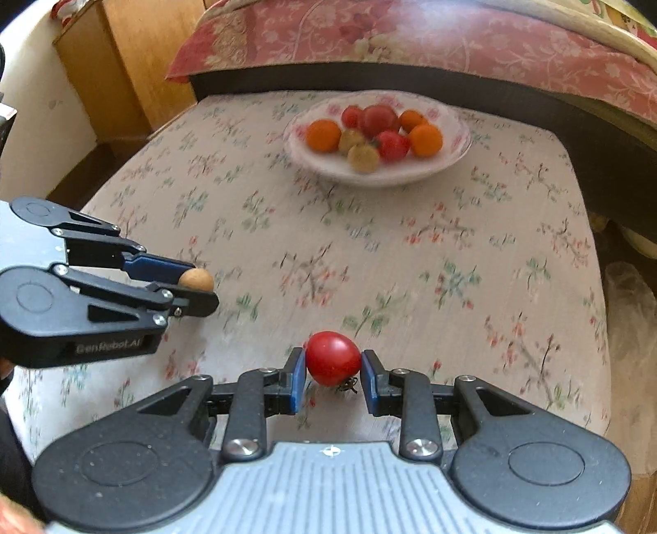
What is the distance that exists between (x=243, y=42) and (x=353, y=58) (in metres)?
0.20

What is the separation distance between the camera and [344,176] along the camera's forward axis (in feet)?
0.74

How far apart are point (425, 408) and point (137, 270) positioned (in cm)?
18.3

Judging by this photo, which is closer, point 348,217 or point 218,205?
point 348,217

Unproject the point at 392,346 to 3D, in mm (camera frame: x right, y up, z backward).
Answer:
(38, -37, -182)

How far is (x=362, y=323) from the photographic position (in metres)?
0.19

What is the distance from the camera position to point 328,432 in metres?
0.16

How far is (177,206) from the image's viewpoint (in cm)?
28.7

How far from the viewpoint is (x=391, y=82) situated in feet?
1.14

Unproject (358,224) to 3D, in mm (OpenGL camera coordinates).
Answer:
(22, 48, -240)

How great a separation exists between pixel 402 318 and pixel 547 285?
4.56 inches

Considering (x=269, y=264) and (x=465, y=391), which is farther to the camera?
(x=269, y=264)

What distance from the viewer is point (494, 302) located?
0.19 meters

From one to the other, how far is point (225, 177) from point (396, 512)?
32.8cm

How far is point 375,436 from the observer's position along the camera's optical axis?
0.505 feet

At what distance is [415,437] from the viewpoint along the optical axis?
0.200 ft

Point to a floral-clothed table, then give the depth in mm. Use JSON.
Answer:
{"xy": [411, 255], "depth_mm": 216}

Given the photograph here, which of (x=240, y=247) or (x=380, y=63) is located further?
(x=380, y=63)
